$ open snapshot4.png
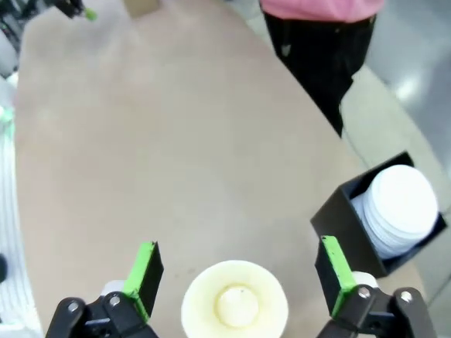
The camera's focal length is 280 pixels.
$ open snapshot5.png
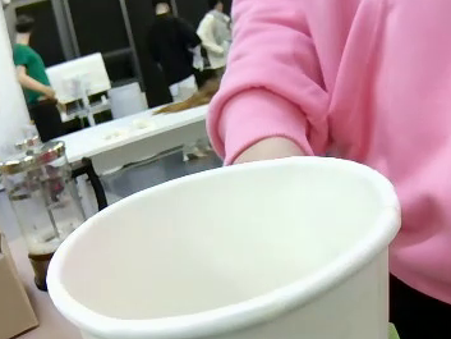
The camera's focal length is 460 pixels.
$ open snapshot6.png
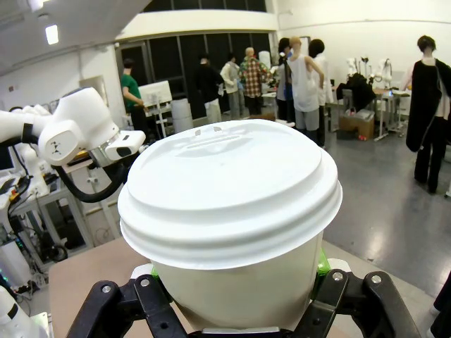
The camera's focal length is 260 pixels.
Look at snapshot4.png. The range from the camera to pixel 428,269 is 1033 millimetres.
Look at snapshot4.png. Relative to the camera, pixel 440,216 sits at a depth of 263 millimetres.
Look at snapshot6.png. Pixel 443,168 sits 2653 millimetres from the camera.
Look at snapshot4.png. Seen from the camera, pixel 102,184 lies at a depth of 452 millimetres.
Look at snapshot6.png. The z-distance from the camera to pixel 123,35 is 5213 millimetres.
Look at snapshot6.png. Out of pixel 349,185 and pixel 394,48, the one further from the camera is pixel 394,48.
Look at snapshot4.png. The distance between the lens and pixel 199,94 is 521 millimetres.
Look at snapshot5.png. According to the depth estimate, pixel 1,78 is 5800 millimetres from the camera.
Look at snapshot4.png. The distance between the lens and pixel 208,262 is 390 millimetres.
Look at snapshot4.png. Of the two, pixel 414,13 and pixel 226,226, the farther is pixel 414,13.
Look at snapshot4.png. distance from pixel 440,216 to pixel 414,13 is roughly 2885 millimetres
